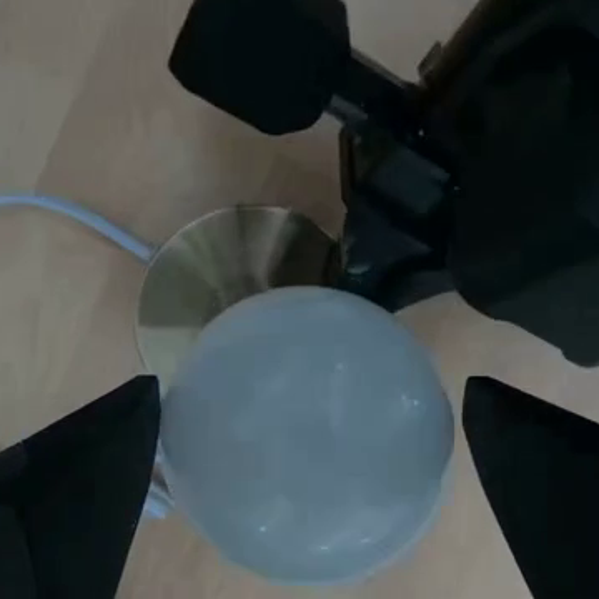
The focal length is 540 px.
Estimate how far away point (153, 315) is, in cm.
23.6
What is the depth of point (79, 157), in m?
0.225
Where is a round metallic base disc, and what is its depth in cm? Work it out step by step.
Position in the image: (248, 250)
Edges: (137, 330), (308, 219)
Size in the image = √((308 − 137)² + (330 − 219)²) = 204 px
Real size ≈ 8.8 cm
Depth = focal length × real size / size in the image = 540 × 8.8 / 204 = 23.3 cm
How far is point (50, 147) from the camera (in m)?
0.223
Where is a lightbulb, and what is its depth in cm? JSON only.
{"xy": [308, 423], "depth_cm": 9.8}
